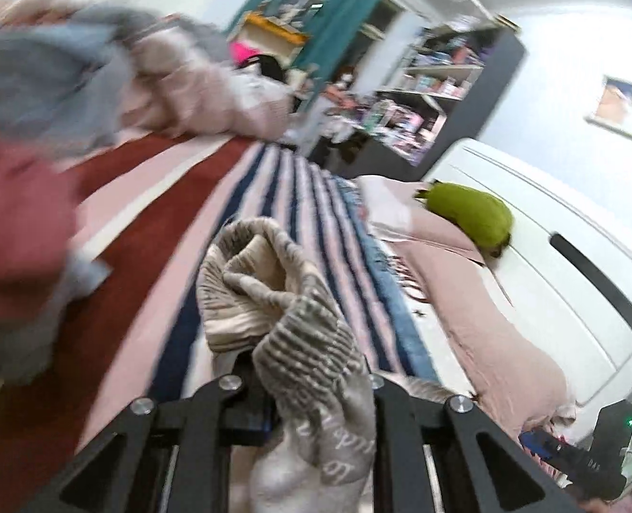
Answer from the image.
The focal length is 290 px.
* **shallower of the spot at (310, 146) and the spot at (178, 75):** The spot at (178, 75).
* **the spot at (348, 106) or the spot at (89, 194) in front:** The spot at (89, 194).
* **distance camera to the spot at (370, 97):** 263.8 cm.
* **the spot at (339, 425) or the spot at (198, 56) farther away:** The spot at (198, 56).
